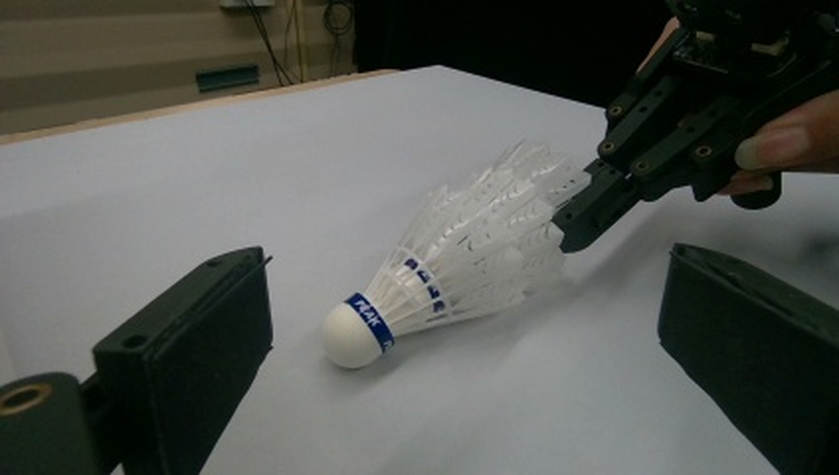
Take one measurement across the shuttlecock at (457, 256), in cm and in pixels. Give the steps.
Physical span ≈ 12.5 cm
Endpoints: (323, 331), (580, 189)
Apparent span = sqrt((580 - 323)^2 + (331 - 189)^2) = 294 px
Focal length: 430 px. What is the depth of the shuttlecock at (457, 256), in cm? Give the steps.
Distance = focal length * physical span / apparent span = 430 * 12.5 / 294 = 18.3 cm
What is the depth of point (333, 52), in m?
1.67
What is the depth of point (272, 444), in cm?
14.5
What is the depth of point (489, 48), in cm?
133.3
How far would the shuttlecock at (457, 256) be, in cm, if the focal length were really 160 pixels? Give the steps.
Distance = focal length * physical span / apparent span = 160 * 12.5 / 294 = 6.8 cm
